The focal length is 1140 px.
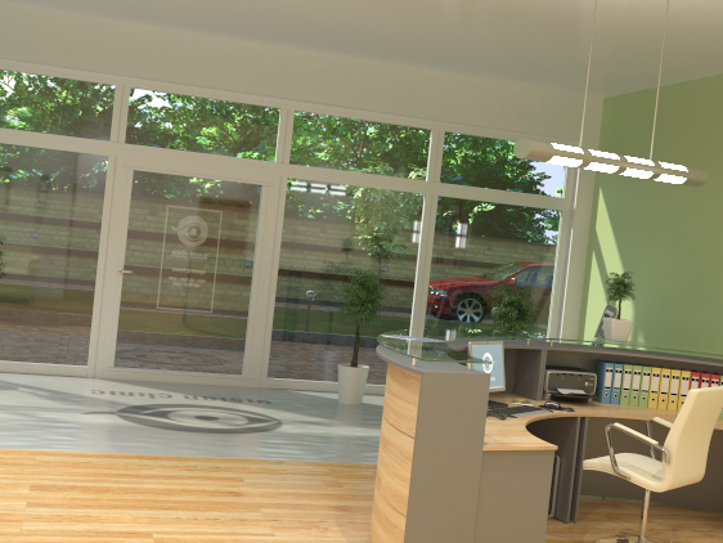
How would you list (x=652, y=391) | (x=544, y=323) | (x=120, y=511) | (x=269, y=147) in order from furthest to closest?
1. (x=544, y=323)
2. (x=269, y=147)
3. (x=652, y=391)
4. (x=120, y=511)

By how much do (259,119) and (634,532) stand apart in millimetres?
6363

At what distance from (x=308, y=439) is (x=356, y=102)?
13.4ft

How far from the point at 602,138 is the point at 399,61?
2.52 metres

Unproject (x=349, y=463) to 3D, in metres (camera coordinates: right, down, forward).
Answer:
(-0.09, 1.42, 8.49)

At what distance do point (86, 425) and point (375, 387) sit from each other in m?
3.92

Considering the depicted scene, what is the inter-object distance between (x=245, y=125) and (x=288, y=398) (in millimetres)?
2820

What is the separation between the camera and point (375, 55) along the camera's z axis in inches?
455

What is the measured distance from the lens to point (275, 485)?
24.8ft

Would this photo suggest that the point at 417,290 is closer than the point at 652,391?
No

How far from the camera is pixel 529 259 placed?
12.6 metres

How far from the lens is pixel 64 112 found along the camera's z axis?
11.4m

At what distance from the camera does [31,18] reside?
11.2 metres

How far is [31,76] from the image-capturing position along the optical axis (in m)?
11.4

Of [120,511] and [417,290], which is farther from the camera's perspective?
[417,290]

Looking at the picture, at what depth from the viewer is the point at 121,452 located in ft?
26.9

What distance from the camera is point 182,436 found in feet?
29.4

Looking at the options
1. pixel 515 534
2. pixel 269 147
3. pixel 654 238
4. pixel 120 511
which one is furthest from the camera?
pixel 269 147

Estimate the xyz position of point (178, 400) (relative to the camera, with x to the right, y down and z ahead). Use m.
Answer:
(-1.67, 1.19, 10.67)

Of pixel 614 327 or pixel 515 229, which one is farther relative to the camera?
pixel 515 229

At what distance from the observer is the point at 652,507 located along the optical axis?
7.91 metres

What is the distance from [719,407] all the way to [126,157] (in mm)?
7017

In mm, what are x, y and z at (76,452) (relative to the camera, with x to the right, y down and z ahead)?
(-1948, 1243, 8067)
